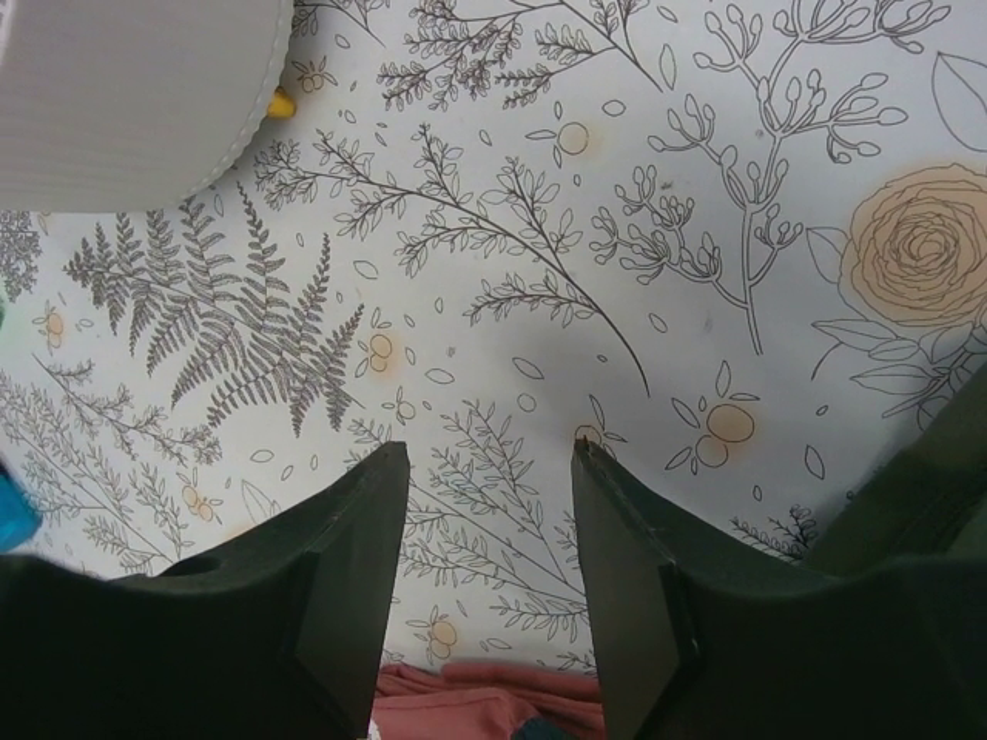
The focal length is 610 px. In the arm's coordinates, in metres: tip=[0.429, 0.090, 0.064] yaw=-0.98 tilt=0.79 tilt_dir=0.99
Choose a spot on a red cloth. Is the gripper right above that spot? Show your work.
Red cloth: pixel (474, 700)
Going straight down, the gripper lands at: (547, 413)
Error right in the image ≈ -0.018 m
Error up in the image ≈ -0.094 m
Image right, in the arm's axes = (cos(yaw), sin(yaw)) = (cos(-0.98), sin(-0.98)) = (0.557, -0.830)
Image up, in the arm's axes = (-sin(yaw), cos(yaw)) = (0.830, 0.557)
Move = error right × image right + error up × image up = -0.018 × (0.557, -0.830) + (-0.094) × (0.830, 0.557) = (-0.088, -0.037) m
Goal = tip + move = (0.429, 0.090) + (-0.088, -0.037) = (0.341, 0.053) m
Distance to move = √((-0.088)² + (-0.037)²) = 0.095 m
Lined up (within 0.02 m)? 0.095 ≥ 0.02, so no
